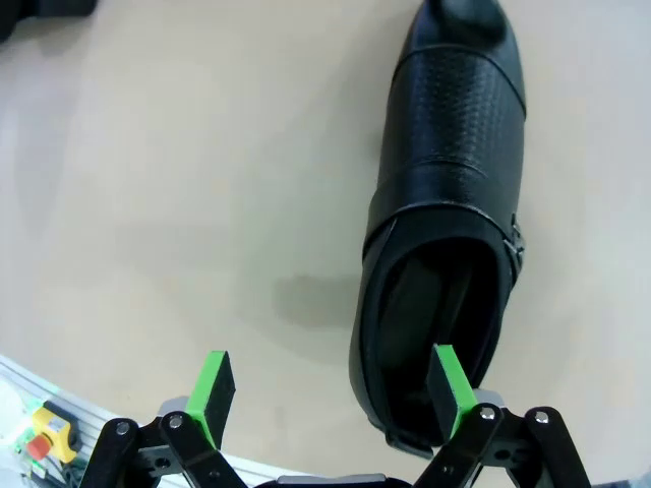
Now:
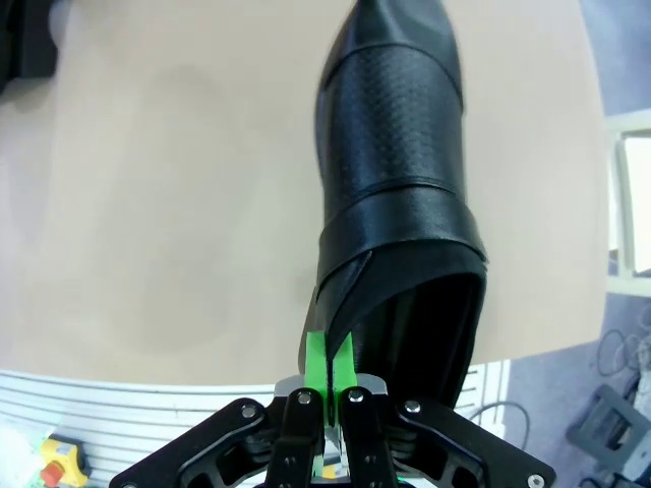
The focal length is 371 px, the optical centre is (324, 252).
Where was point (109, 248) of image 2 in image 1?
[128, 272]
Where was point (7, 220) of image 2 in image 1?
[11, 193]
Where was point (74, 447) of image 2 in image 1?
[67, 424]
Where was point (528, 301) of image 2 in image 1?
[605, 438]
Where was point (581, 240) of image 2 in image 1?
out of view
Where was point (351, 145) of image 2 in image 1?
moved
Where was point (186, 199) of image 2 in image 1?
[243, 241]
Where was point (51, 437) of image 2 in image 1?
[46, 405]
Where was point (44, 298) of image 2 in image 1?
[45, 300]
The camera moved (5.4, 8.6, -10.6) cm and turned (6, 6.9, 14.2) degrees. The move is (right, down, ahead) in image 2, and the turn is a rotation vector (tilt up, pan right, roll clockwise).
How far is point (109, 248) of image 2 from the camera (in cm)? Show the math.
Match in image 1: (128, 272)
Lens distortion: too large to triangulate
Depth ~ 34.4 cm
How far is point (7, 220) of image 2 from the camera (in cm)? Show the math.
Match in image 1: (11, 193)
Lens distortion: too large to triangulate
Depth ~ 32.9 cm
